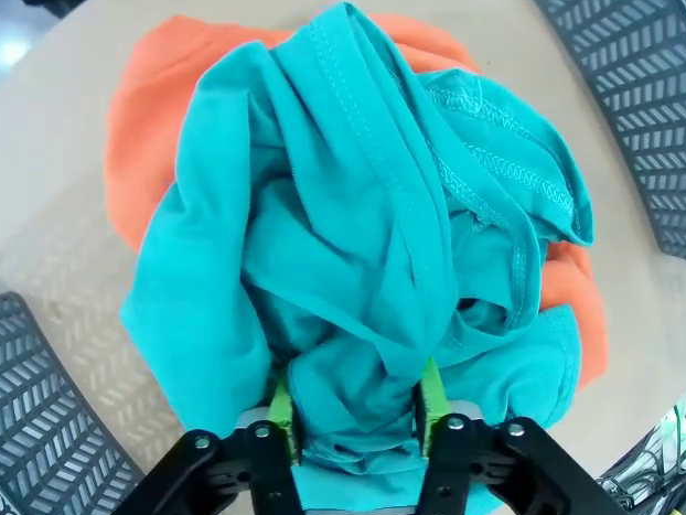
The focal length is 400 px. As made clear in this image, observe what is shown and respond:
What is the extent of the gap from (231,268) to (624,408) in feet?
1.217

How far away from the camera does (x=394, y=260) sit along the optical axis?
0.125 metres

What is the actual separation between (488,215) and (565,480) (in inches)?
3.57

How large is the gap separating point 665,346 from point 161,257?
1.350ft

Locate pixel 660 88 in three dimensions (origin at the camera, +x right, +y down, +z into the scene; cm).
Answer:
(20.2, -10.7, 18.0)

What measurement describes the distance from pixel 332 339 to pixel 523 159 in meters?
0.095

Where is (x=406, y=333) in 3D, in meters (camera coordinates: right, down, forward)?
(0.020, 0.024, 0.124)

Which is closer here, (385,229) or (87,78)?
(385,229)

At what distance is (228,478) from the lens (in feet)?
0.303

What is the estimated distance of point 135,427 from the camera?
0.253 metres

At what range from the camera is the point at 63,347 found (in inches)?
9.51

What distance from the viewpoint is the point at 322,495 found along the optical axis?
0.138m

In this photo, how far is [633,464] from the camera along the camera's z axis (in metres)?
0.466

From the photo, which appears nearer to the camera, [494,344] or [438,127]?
[438,127]

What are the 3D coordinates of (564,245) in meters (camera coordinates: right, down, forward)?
(0.102, -0.005, 0.167)

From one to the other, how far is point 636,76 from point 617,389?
0.854 feet

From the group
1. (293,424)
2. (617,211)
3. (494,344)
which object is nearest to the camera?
(293,424)

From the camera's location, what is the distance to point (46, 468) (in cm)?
17.0

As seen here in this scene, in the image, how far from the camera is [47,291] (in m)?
0.235

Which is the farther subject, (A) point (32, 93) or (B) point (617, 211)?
(B) point (617, 211)

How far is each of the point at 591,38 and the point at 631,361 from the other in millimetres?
269

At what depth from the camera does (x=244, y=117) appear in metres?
0.117

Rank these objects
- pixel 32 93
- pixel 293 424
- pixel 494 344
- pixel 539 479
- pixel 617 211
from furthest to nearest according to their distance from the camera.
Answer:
pixel 617 211, pixel 32 93, pixel 494 344, pixel 293 424, pixel 539 479
